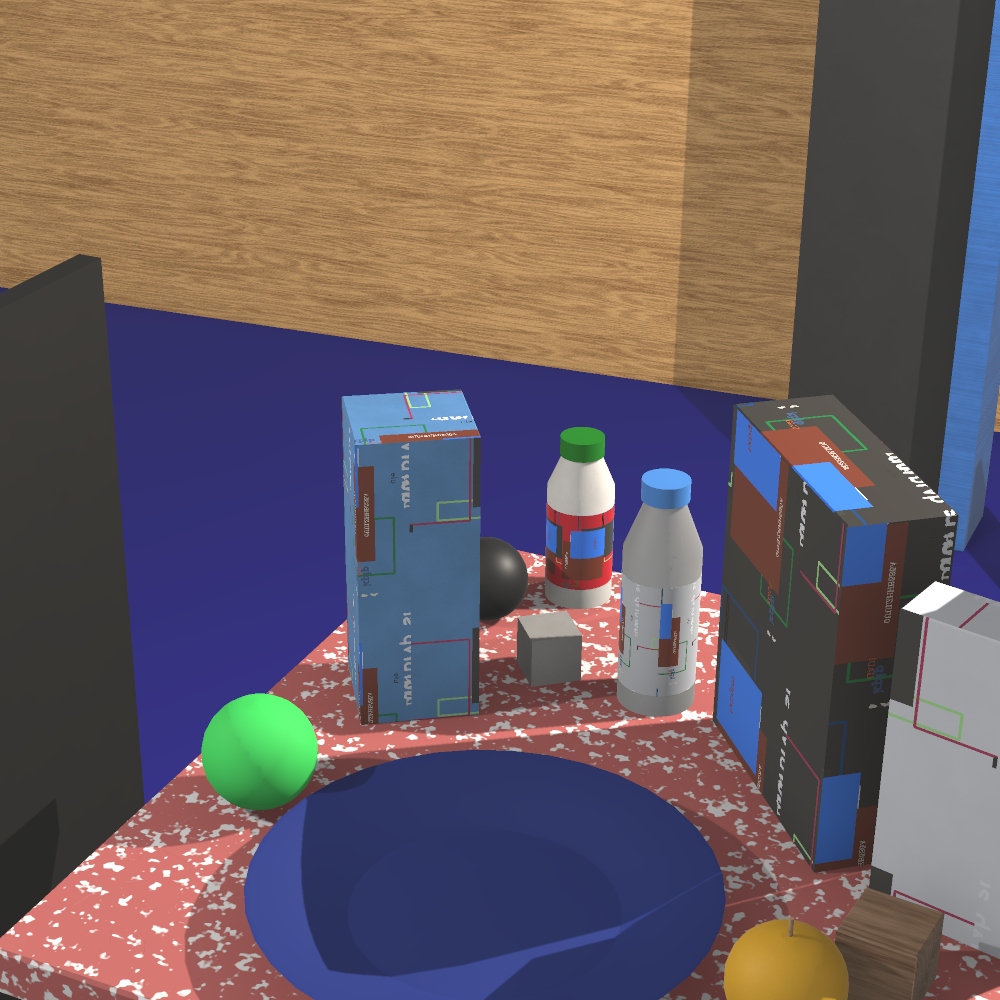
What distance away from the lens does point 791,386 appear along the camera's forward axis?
324.0 centimetres

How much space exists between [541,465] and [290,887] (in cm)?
235.0

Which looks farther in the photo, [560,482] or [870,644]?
[560,482]

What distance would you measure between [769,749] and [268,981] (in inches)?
12.68

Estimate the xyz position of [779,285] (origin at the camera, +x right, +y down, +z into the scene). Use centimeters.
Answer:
(49.6, -38.1, 357.8)

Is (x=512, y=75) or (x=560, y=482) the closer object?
(x=560, y=482)

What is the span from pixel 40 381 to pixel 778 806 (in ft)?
2.16

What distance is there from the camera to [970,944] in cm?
106.1

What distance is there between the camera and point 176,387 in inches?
145.40

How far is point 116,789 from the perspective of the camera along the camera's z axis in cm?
170.6

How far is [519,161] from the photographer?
11.978 feet

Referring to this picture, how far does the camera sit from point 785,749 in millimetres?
1141

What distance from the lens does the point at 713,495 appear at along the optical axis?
3.31 meters

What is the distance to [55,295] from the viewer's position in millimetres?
1491

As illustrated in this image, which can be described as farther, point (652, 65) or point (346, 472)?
point (652, 65)

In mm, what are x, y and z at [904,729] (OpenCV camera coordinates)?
(208, 118, 1039)

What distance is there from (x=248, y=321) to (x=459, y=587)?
2.84 metres
